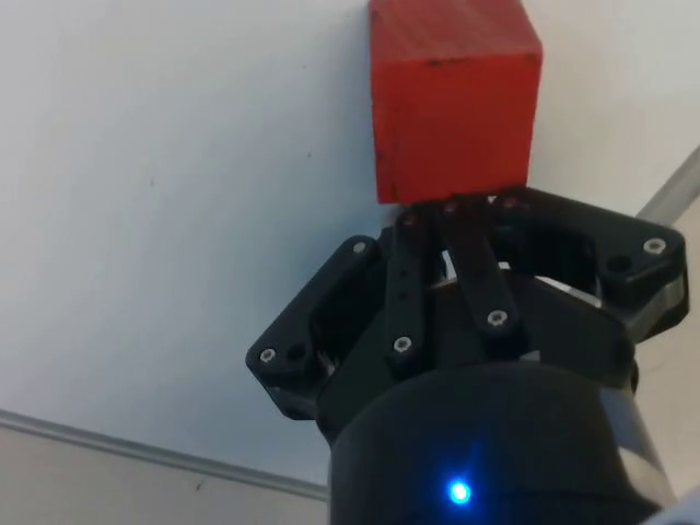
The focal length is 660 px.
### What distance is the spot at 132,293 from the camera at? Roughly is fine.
33 cm

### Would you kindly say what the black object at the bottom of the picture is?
It is a black robotic gripper.

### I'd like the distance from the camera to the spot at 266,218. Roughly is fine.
30 cm

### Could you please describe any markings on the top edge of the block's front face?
Dark scuff marks

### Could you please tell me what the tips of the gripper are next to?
The tips of the gripper are right next to a red block.

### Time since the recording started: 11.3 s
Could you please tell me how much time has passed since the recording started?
11.3 s

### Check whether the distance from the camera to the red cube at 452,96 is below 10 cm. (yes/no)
No

